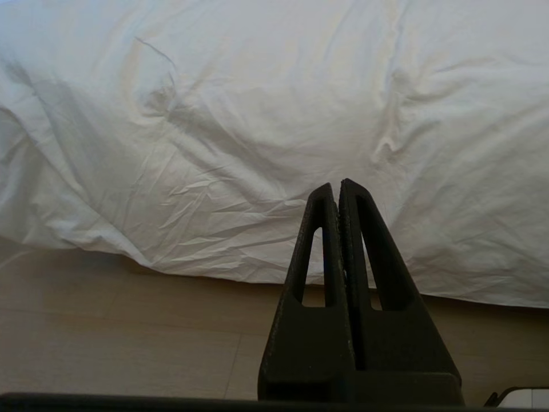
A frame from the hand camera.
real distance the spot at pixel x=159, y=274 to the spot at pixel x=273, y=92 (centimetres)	65.3
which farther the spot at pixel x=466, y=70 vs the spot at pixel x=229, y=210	spot at pixel x=229, y=210
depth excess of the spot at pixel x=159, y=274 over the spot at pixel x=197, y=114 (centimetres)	46.3
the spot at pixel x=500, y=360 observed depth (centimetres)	71.5
